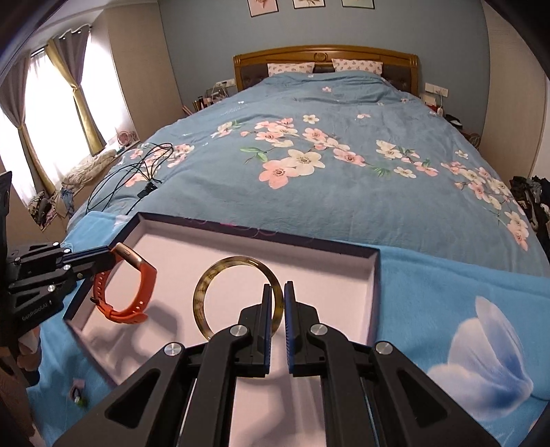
Input: Let me know the depth of the spot at x=306, y=365.
(1) 7.9 inches
(2) 1.5 inches
(3) 2.6 inches
(4) 4.6 inches
Output: (3) 2.6 inches
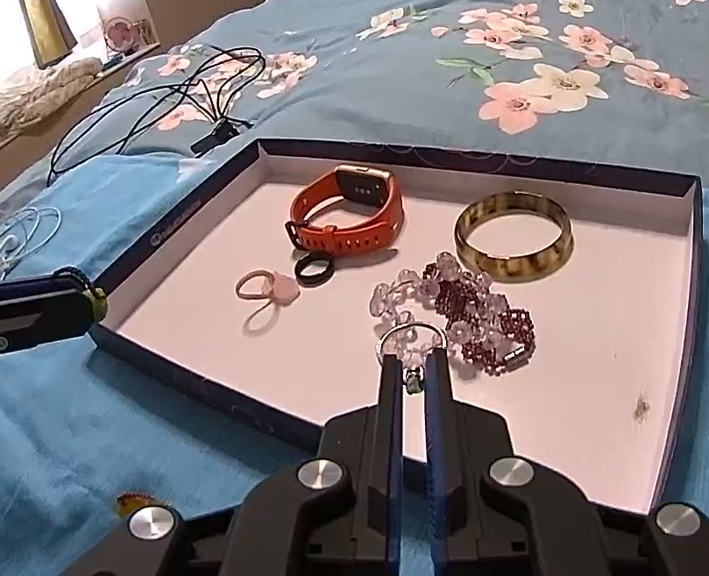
Input: Let me know the depth of the spot at x=272, y=145.
(1) 15.0 inches
(2) 7.1 inches
Output: (1) 15.0 inches
